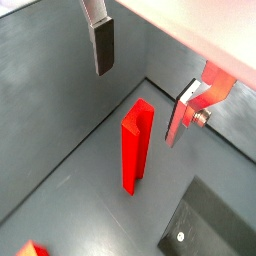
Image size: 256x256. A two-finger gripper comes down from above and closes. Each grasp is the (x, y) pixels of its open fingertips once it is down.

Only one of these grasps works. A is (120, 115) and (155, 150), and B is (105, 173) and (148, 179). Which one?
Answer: A

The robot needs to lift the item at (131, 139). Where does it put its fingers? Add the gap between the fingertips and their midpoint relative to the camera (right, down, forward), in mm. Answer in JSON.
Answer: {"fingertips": [[118, 118], [155, 153]], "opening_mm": 62, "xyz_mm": [14, 6, 206]}

